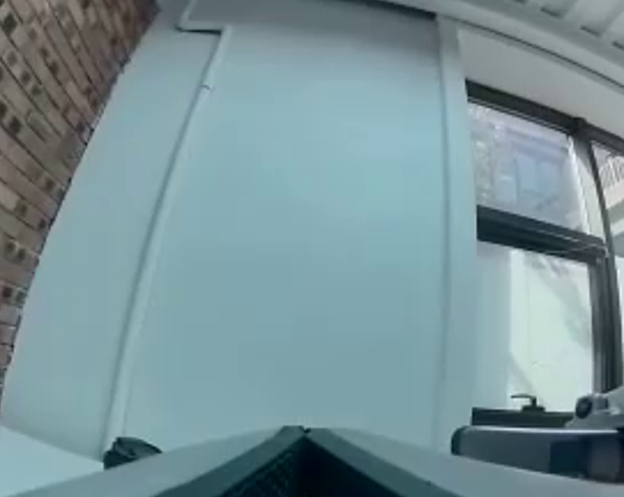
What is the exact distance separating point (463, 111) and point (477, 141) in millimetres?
438

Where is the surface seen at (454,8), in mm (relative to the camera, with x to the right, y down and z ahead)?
(671, -1127, 1390)

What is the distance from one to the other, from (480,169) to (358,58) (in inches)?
30.30

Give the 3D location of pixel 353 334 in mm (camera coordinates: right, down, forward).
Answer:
(116, 240, 946)

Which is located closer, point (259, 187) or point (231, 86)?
point (259, 187)

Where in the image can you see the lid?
(127, 454)

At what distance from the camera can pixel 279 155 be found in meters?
1.12

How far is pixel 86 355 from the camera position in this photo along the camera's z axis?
84.9cm

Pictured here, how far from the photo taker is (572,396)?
1259 millimetres

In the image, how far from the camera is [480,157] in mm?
1588

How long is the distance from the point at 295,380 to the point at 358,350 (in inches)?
7.46

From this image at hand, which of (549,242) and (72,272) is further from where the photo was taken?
(549,242)

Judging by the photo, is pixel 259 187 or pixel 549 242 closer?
pixel 259 187

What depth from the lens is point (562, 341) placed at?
134.0 cm

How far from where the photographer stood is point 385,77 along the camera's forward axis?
50.77 inches

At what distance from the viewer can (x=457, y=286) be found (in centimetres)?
101.0

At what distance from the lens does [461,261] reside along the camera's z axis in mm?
1038

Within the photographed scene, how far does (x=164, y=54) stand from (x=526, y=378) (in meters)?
2.00
